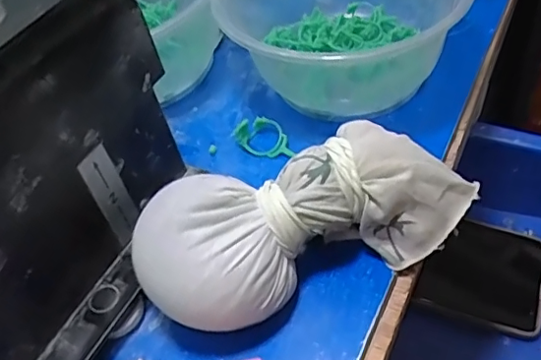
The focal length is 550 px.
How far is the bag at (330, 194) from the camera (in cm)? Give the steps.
Edges: (144, 293), (477, 183)
Actual size ≈ 14.9 cm
Apparent size = sqrt((477 - 144)^2 + (293 - 183)^2) = 351 px
Distance from the camera = focal length * actual size / apparent size = 550 * 14.9 / 351 = 23.3 cm
